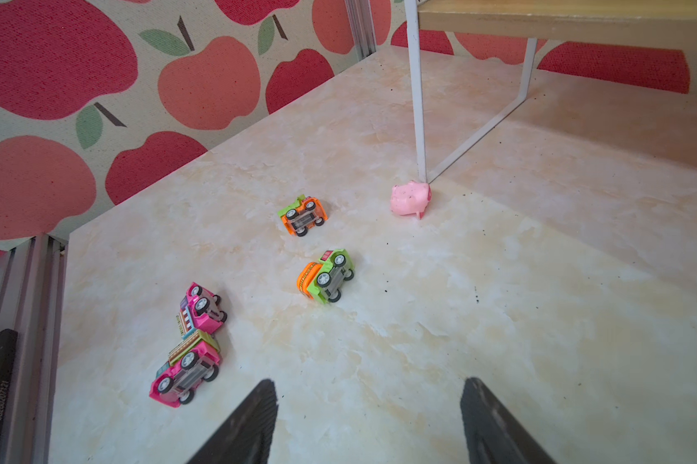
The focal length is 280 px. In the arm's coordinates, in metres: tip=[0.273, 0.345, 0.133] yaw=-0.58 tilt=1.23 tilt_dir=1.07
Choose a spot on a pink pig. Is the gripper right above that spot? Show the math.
Pink pig: at (410, 200)
Where the gripper would land: (406, 448)
Gap right in the image ≈ 0.028 m
Gap up in the image ≈ 0.189 m
Image right, in the arm's axes = (cos(yaw), sin(yaw)) = (cos(-0.58), sin(-0.58)) = (0.836, -0.548)
Image up, in the arm's axes = (-sin(yaw), cos(yaw)) = (0.548, 0.836)
Move = gap right × image right + gap up × image up = 0.028 × (0.836, -0.548) + 0.189 × (0.548, 0.836) = (0.127, 0.143) m
Goal = tip + move = (0.273, 0.345) + (0.127, 0.143) = (0.400, 0.488) m
Length of the move = √(0.127² + 0.143²) = 0.191 m
Lined up (within 0.02 m)? 0.191 ≥ 0.02, so no
